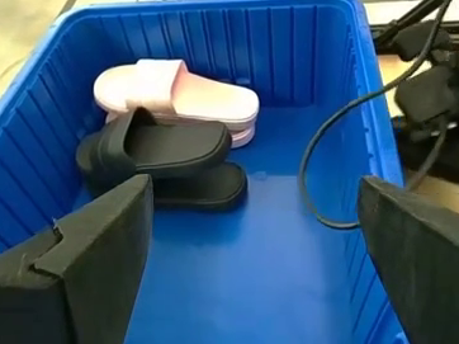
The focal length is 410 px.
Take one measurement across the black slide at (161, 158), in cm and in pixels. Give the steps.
Physical size ≈ 24.4 cm
Endpoints: (80, 145), (244, 172)
Apparent size = sqrt((244 - 80)^2 + (172 - 145)^2) = 166 px
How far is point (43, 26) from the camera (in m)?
2.710
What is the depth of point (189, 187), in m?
0.570
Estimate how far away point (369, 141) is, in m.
0.399
